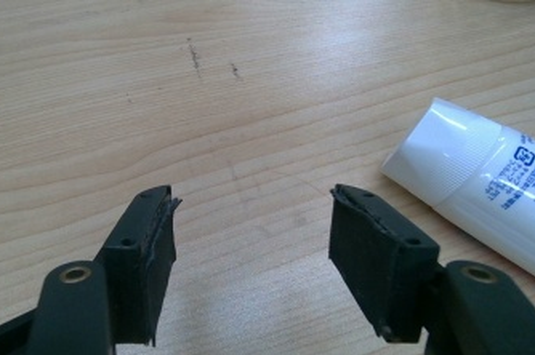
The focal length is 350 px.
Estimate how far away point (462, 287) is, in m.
0.062
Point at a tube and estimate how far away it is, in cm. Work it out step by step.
Location: (474, 167)
Opposite edges: (465, 231), (527, 135)
Size in the image = √((527 - 465)² + (231 - 135)²) = 114 px
Real size ≈ 3.9 cm
Distance = focal length · real size / size in the image = 350 · 3.9 / 114 = 12.0 cm
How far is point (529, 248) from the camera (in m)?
0.120
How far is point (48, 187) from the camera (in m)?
0.170
